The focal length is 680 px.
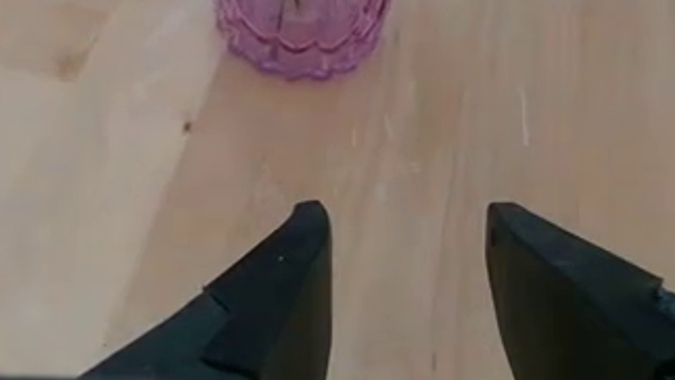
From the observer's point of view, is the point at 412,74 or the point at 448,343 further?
the point at 412,74

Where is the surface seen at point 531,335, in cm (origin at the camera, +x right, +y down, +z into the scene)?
(2.5, 1.8, 8.8)

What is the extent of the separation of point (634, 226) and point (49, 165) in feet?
0.67

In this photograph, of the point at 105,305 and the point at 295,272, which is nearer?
the point at 295,272

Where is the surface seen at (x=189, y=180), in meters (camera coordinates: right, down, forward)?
(-0.050, -0.004, 0.229)

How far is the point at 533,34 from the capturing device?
0.28 metres

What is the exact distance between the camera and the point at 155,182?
0.23 m

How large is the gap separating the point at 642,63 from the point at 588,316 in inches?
9.51

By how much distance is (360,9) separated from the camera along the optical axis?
0.23 metres

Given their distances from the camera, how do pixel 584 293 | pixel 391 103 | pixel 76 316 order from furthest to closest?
pixel 391 103 → pixel 76 316 → pixel 584 293

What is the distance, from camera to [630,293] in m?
0.07

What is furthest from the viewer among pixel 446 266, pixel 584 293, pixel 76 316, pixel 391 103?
pixel 391 103

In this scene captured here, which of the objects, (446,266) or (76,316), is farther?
(446,266)

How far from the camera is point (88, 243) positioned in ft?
0.70

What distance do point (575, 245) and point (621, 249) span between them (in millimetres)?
164

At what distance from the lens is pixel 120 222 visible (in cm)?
21.9

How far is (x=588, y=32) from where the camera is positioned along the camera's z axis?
28.4 cm

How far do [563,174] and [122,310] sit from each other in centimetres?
15.9

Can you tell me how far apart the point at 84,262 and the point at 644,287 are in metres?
0.18

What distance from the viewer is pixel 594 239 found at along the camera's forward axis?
23.8cm

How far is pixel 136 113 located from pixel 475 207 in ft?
0.40

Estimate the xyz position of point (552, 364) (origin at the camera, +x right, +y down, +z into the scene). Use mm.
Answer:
(26, 21, 82)

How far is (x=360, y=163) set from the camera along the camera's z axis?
0.24 m
